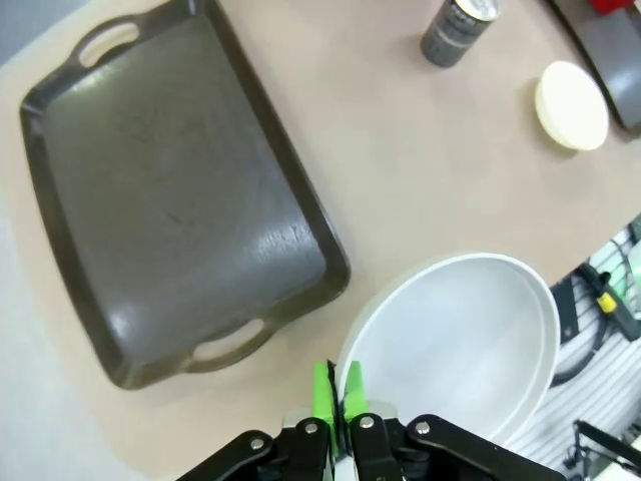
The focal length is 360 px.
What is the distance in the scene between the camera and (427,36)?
35.6 cm

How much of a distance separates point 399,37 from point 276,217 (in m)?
0.269

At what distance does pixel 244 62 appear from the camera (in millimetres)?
355

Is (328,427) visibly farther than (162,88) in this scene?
No

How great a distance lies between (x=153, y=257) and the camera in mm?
347

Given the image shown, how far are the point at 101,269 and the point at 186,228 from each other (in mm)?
104

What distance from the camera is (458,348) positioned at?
0.163 metres

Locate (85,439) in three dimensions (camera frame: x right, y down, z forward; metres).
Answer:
(-0.277, 0.232, 0.338)

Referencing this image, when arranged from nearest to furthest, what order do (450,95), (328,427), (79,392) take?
1. (328,427)
2. (79,392)
3. (450,95)

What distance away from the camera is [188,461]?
0.359 metres

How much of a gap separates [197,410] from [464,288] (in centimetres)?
32.7

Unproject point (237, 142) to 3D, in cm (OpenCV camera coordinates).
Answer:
(-7.8, -10.9, 36.0)

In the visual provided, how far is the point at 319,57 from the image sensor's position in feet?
1.220

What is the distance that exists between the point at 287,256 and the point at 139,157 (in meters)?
0.188

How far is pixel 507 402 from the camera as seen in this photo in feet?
0.534

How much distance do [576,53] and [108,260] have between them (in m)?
0.749

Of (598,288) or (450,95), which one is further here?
(598,288)

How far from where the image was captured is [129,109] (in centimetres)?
33.6

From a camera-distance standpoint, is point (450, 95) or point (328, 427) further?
point (450, 95)

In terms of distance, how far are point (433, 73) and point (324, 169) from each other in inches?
7.47

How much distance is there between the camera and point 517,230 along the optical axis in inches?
16.42

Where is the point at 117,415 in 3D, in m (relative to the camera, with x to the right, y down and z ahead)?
(-0.223, 0.191, 0.344)

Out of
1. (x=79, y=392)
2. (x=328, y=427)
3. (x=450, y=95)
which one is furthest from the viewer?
(x=450, y=95)
